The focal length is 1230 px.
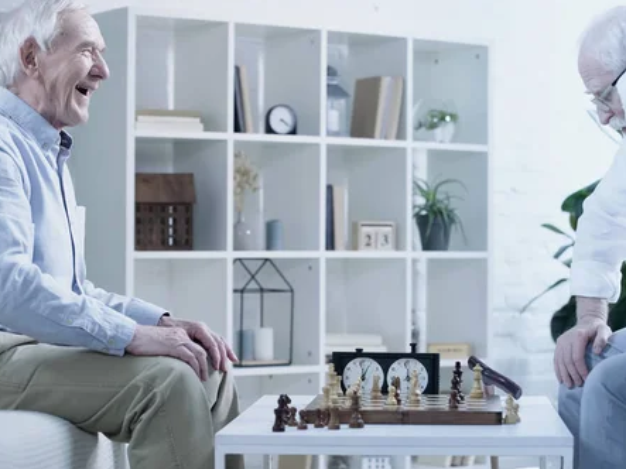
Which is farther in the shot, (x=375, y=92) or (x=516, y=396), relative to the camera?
(x=375, y=92)

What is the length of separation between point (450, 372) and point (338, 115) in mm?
1039

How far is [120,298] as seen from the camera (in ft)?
9.20

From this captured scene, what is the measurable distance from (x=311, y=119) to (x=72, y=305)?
2176 millimetres

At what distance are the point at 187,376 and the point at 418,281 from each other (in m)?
2.63

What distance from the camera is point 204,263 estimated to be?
4263mm

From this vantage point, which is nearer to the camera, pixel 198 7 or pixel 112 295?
pixel 112 295

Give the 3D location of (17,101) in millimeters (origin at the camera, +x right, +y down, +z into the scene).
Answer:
(-619, -280, 2591)

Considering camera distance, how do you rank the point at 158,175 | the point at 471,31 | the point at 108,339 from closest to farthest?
1. the point at 108,339
2. the point at 158,175
3. the point at 471,31

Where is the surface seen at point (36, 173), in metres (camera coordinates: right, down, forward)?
(-0.56, -0.12, 2.51)

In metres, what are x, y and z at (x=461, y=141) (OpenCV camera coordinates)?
(0.57, -0.36, 4.75)

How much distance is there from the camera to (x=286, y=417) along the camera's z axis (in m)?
2.20

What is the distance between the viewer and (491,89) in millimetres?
4615

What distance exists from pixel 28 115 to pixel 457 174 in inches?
97.9

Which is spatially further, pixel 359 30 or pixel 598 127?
pixel 598 127

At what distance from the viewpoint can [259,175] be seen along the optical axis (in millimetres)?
4541

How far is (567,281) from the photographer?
5.27 m

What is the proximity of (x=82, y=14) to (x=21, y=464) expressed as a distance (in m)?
1.04

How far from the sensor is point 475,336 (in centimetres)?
466

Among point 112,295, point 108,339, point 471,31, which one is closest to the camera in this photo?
point 108,339

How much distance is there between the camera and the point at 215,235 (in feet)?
13.8

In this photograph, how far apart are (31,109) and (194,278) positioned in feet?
5.83

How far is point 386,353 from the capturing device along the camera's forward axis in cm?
251
